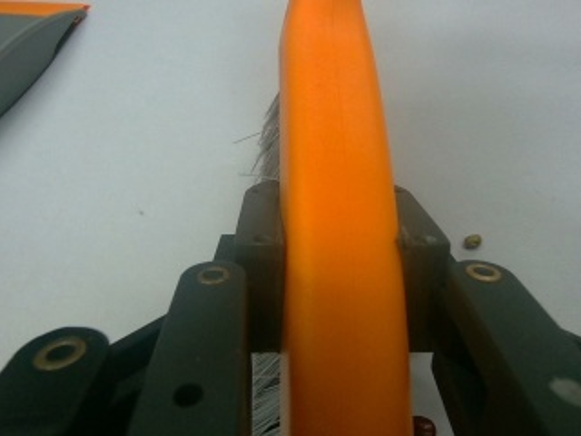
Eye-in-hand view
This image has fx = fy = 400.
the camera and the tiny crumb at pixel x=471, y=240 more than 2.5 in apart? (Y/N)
Y
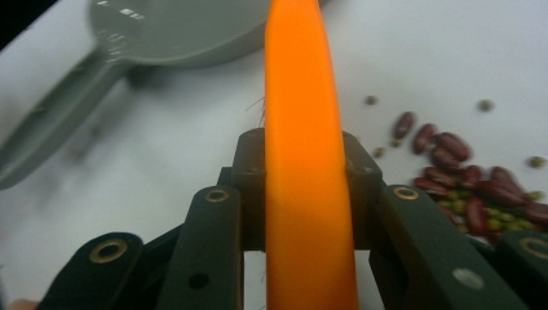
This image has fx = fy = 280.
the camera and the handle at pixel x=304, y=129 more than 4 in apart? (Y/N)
N
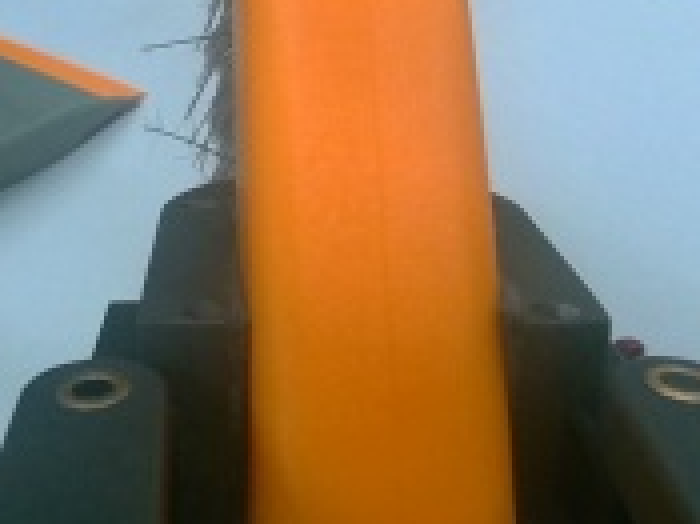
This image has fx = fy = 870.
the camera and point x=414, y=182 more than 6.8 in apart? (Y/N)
N
